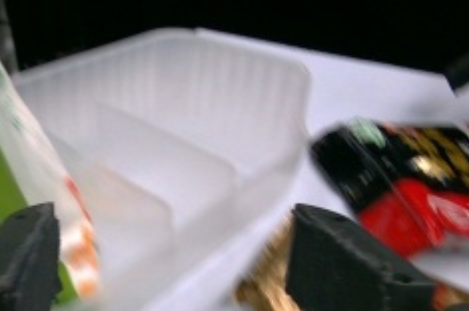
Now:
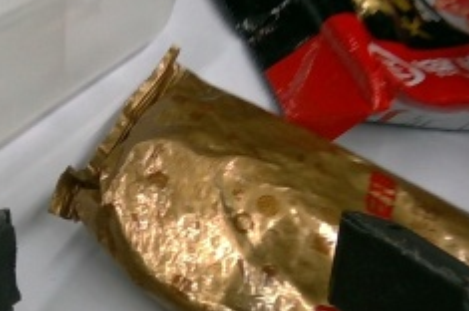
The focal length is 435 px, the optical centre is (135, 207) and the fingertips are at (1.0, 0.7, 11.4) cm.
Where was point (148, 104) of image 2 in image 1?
[281, 243]
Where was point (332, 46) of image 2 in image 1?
[400, 199]
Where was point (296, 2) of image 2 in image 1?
[376, 172]
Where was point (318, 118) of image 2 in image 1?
[394, 247]
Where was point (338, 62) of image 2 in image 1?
[404, 210]
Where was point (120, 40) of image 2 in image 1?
[262, 206]
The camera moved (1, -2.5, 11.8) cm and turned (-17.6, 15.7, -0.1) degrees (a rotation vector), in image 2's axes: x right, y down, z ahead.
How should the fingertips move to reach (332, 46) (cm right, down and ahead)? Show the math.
In image 1: (400, 199)
Lens distortion: small
Without the rotation = (400, 199) rotated by (17.6, -15.7, 0.1) degrees = (265, 69)
Parallax in x = 265 - 332 = -67 px
Pixels from centre = 265 - 135 = 130 px
Depth = (focal length * move right - pixels from centre * move ahead) / parallax = (435 * 1 - 130 * 11.8) / (-67) = (435 - 1534) / (-67) = -1099 / (-67) = 16.4 cm
Right of the camera = (x - centre x) * depth / focal length = (332 - 135) * 16.4 / 435 = 7.4 cm
Down from the camera = (y - centre y) * depth / focal length = (46 - 207) * 16.4 / 435 = -6.1 cm
Offset = (right, down, depth) - fingertips = (7.4, -6.1, 16.4) - (1.0, 0.7, 11.4) = (6.4, -6.8, 5.0) cm
If I closed now, would that point be between the fingertips? no
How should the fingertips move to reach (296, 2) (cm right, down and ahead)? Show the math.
In image 1: (376, 172)
Lens distortion: small
Without the rotation = (376, 172) rotated by (17.6, -15.7, 0.1) degrees = (248, 41)
Parallax in x = 248 - 296 = -48 px
Pixels from centre = 248 - 135 = 113 px
Depth = (focal length * move right - pixels from centre * move ahead) / parallax = (435 * 1 - 113 * 11.8) / (-48) = (435 - 1333.4) / (-48) = -898.4 / (-48) = 18.7 cm
Right of the camera = (x - centre x) * depth / focal length = (296 - 135) * 18.7 / 435 = 6.9 cm
Down from the camera = (y - centre y) * depth / focal length = (2 - 207) * 18.7 / 435 = -8.8 cm
Offset = (right, down, depth) - fingertips = (6.9, -8.8, 18.7) - (1.0, 0.7, 11.4) = (5.9, -9.5, 7.3) cm
If I closed now, would that point be between the fingertips? no
